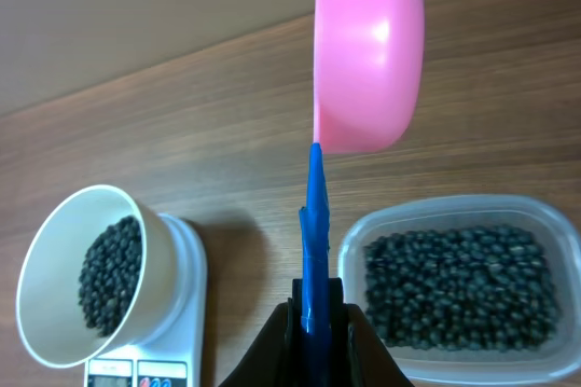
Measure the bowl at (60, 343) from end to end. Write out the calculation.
True size ≈ 16.6 cm
Endpoints: (17, 302), (172, 240)
Size in pixels = sqrt((172 - 17)^2 + (302 - 240)^2) = 167 px
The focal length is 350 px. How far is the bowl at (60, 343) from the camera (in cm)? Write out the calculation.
Depth = focal length * true size / size in pixels = 350 * 16.6 / 167 = 34.8 cm
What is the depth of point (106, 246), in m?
0.376
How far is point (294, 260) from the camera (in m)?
0.359
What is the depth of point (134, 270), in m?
0.357
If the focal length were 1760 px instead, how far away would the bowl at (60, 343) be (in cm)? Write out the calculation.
Depth = focal length * true size / size in pixels = 1760 * 16.6 / 167 = 174.9 cm
